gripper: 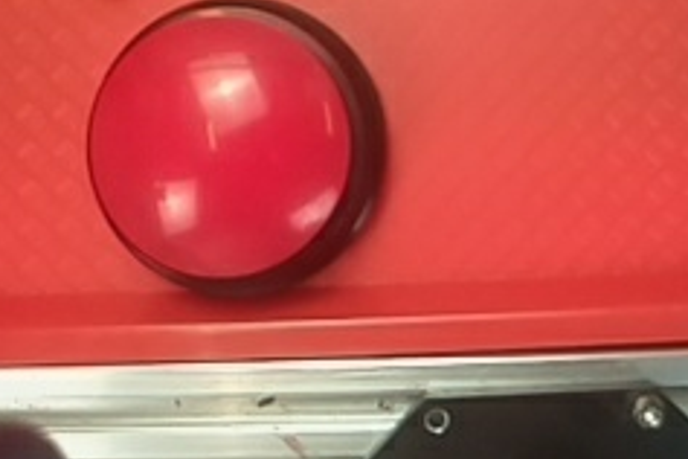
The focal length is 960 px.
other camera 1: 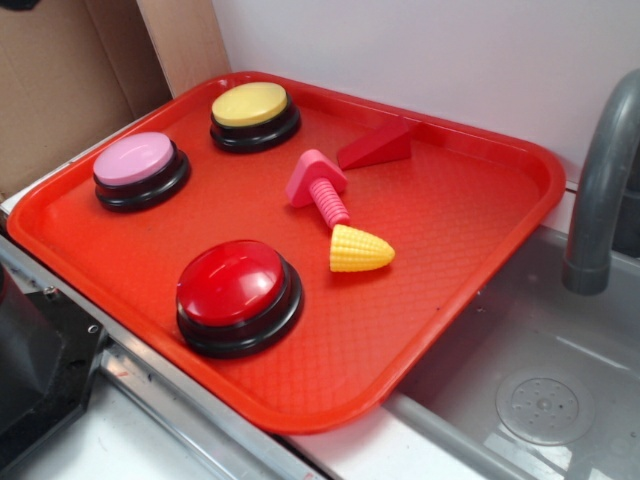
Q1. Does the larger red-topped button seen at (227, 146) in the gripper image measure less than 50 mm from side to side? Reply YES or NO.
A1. NO

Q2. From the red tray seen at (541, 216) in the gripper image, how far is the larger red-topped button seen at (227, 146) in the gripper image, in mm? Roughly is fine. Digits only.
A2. 95

